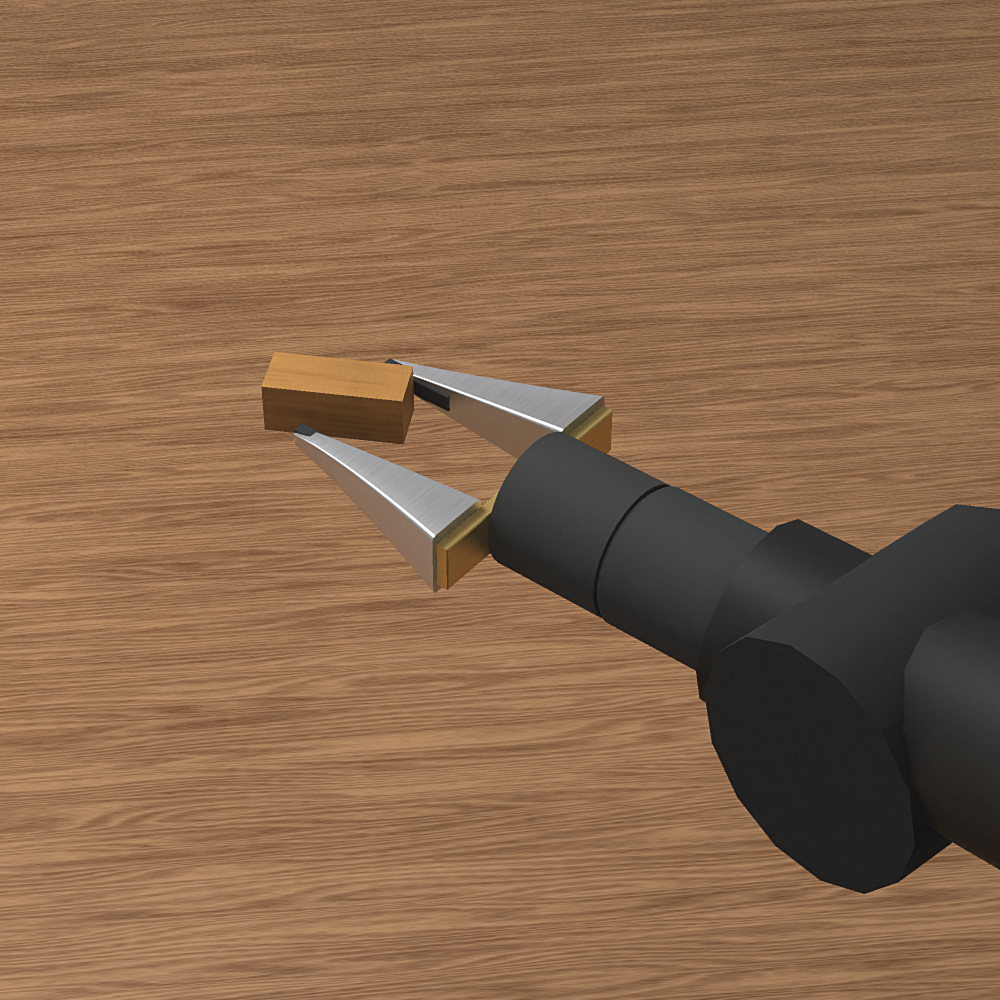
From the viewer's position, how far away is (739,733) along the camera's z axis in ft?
2.99

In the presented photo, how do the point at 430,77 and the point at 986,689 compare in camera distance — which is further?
the point at 430,77

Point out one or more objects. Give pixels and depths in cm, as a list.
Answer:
- block (338,397): 103.0 cm

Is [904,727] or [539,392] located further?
[539,392]

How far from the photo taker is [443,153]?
3.01 meters

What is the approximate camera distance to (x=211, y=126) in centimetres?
307.4

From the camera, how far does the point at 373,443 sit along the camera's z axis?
2544 millimetres

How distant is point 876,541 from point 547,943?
1.994 ft

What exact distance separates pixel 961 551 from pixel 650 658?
4.525ft

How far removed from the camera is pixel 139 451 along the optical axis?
2.54m

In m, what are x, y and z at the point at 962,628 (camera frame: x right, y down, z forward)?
(0.163, 0.045, 0.860)

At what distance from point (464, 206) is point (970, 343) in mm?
635

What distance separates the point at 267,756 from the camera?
218.4cm

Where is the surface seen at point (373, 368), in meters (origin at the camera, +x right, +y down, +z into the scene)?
(-0.054, -0.056, 1.043)

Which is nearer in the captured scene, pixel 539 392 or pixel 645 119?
pixel 539 392

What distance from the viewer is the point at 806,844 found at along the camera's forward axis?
909 millimetres

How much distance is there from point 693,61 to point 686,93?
85mm

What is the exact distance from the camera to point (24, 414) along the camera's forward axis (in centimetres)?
260.1
